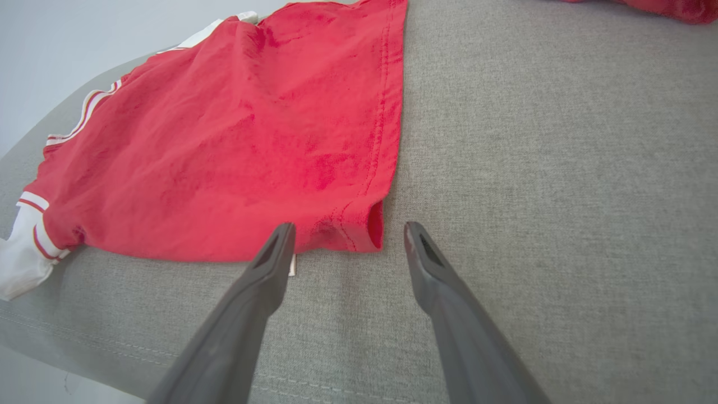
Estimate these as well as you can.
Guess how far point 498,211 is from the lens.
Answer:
Roughly 13 centimetres from the viewpoint.
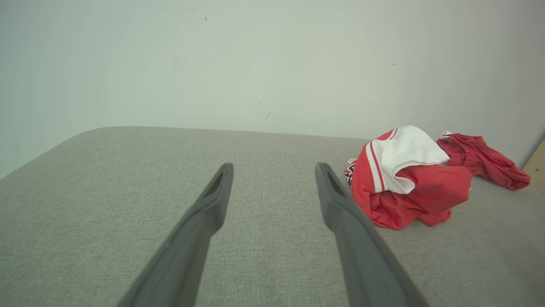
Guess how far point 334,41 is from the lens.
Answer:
Roughly 57 centimetres from the viewpoint.
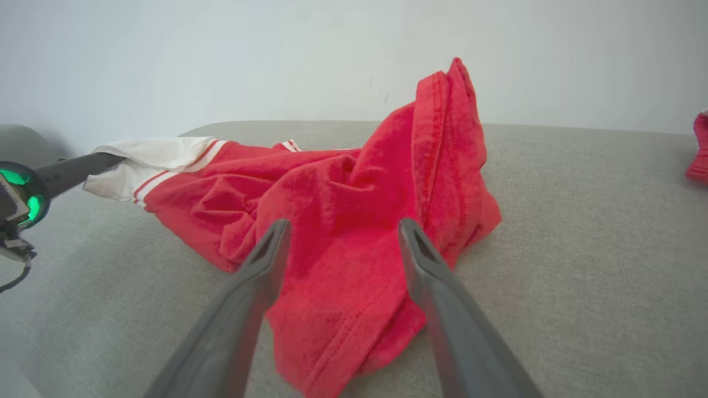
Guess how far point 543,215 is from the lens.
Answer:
Roughly 23 centimetres from the viewpoint.
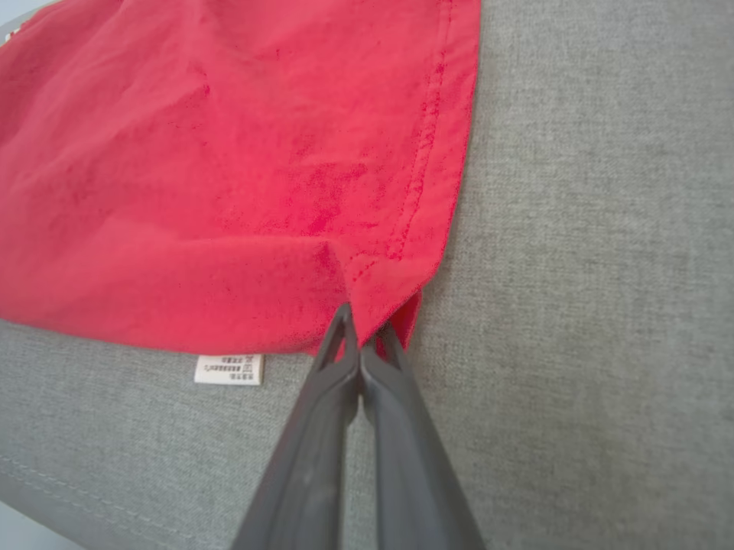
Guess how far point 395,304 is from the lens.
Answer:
Roughly 10 centimetres from the viewpoint.
